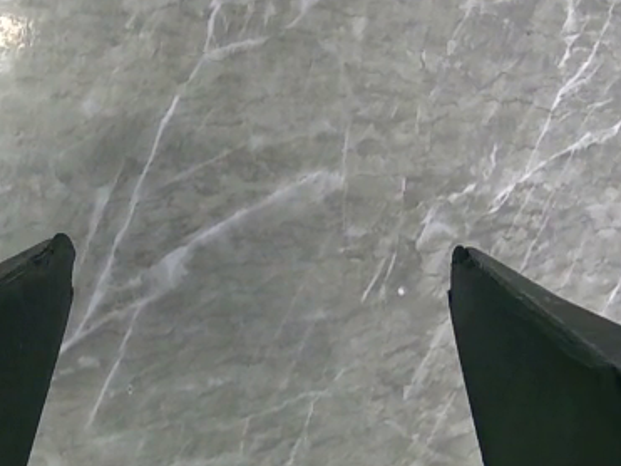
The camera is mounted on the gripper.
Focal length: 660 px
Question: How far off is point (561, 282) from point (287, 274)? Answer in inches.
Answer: 6.9 in.

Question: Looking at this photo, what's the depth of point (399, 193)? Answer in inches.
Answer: 13.2 in.

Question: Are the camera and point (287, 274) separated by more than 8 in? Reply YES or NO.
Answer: YES.

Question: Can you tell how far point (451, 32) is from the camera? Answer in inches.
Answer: 13.0 in.

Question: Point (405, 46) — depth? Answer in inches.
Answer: 12.6 in.

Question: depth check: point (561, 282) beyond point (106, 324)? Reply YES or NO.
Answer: YES.

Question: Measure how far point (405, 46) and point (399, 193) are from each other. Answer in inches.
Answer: 2.9 in.

